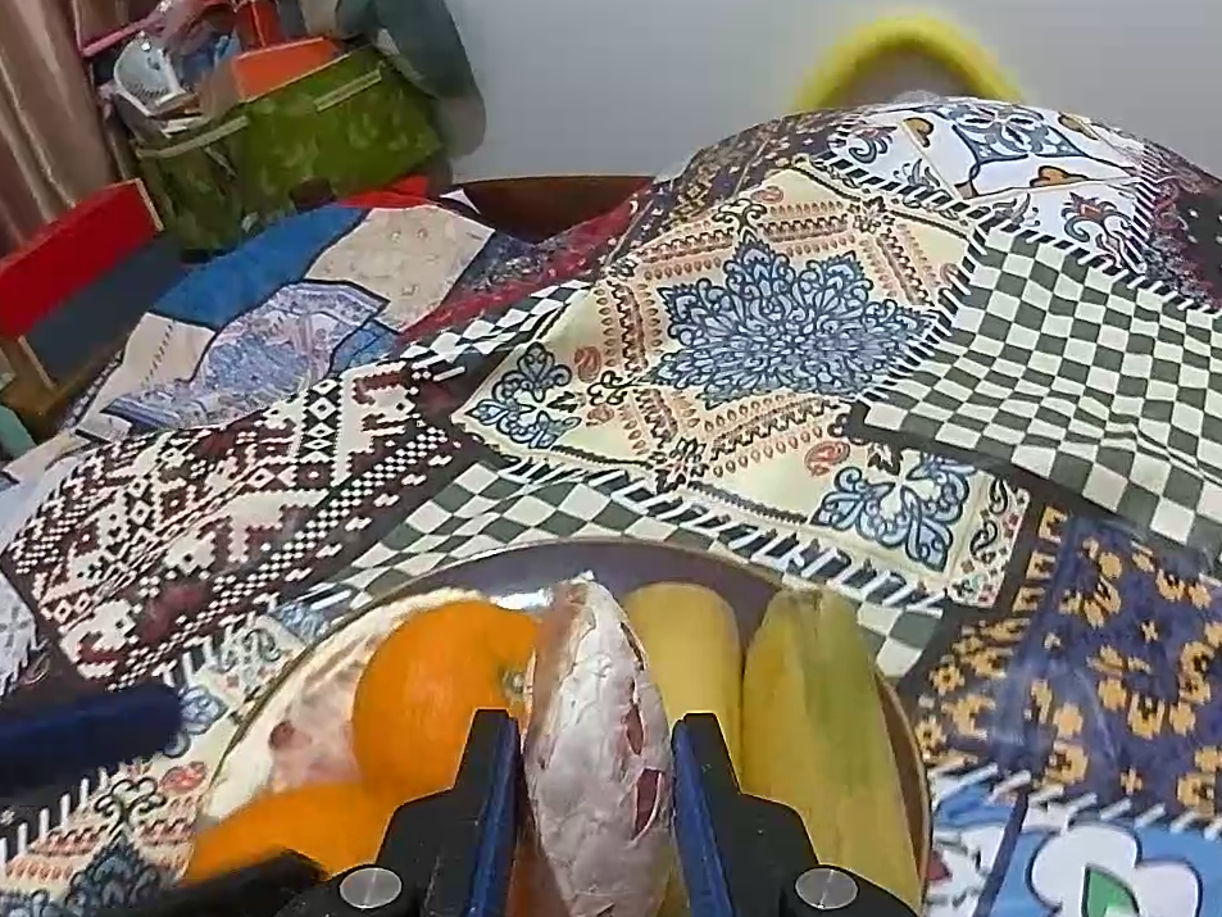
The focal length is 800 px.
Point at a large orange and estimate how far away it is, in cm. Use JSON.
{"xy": [455, 661], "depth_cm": 18.3}
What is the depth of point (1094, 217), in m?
0.343
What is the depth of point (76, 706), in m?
0.145
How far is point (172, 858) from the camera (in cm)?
20.3
